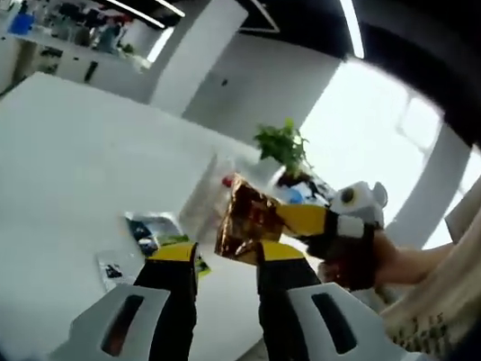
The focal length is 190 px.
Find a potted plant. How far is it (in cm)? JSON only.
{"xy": [280, 144], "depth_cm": 104.7}
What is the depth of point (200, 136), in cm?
112.1
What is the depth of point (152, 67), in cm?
260.3
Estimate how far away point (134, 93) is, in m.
1.122
